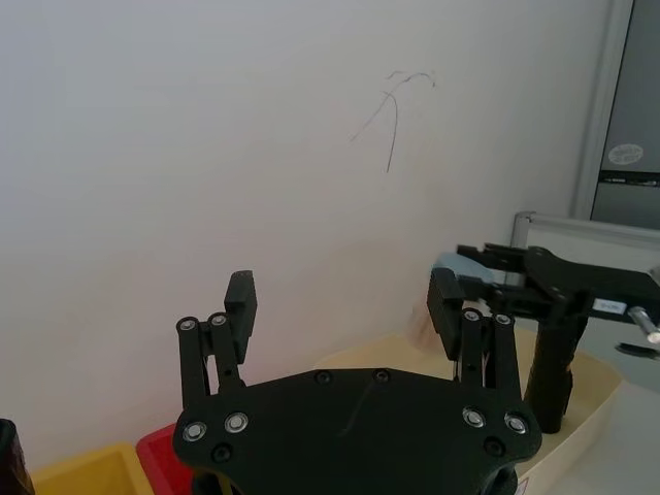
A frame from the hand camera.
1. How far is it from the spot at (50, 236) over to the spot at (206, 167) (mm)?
151
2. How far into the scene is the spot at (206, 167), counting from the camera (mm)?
410
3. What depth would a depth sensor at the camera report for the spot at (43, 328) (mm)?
334
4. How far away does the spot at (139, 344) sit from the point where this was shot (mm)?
393
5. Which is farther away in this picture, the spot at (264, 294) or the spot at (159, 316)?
spot at (264, 294)
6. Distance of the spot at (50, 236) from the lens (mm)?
328
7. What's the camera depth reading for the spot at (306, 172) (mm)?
496
